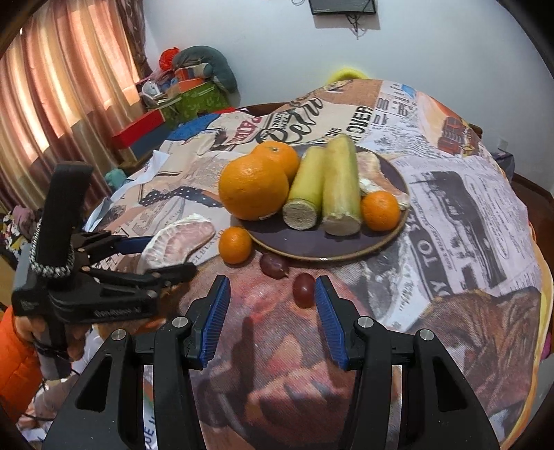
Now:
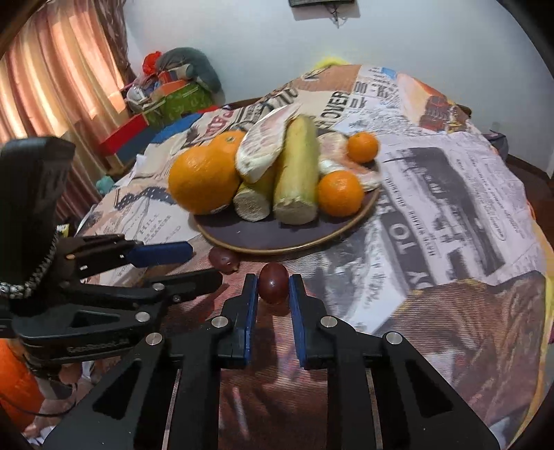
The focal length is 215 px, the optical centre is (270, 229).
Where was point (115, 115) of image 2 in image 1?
[128, 108]
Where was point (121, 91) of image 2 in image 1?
[136, 84]
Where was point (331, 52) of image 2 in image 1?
[349, 63]
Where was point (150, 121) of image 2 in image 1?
[165, 117]
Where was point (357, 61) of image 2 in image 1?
[376, 75]
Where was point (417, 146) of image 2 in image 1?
[437, 170]
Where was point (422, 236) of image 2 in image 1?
[442, 252]
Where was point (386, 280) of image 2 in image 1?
[415, 287]
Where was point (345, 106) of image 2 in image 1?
[368, 121]
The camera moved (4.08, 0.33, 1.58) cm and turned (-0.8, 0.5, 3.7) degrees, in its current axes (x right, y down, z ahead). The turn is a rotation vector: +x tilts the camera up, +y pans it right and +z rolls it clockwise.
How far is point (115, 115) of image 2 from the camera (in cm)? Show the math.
Match in image 1: (128, 108)
Lens distortion: too large to triangulate
Depth by eye ≈ 121.7 cm
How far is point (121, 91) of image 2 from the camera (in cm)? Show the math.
Match in image 1: (136, 84)
Lens distortion: too large to triangulate
Depth by eye ≈ 122.4 cm
